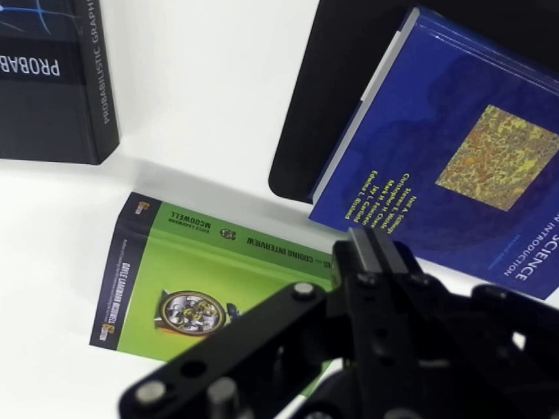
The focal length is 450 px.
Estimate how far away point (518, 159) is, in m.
0.36
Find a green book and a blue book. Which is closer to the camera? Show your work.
Green book: at (196, 267), depth ≈ 41.6 cm
Blue book: at (494, 164), depth ≈ 36.0 cm
Depths: 36.0 < 41.6
Closer: blue book
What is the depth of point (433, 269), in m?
0.47
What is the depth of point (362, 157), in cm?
35.8
